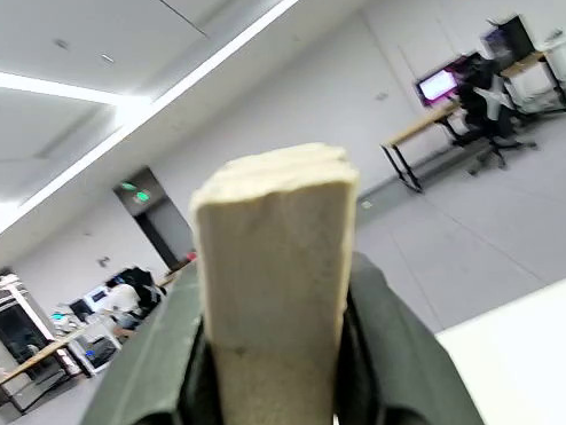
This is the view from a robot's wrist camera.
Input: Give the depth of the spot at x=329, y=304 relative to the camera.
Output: 60mm.
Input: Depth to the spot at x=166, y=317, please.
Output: 69mm.
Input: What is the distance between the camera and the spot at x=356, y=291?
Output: 69mm.
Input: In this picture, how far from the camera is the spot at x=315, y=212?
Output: 56mm.
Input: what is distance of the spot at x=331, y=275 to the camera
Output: 58mm.
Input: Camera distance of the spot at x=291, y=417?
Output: 69mm.
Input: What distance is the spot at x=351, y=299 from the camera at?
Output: 68mm.
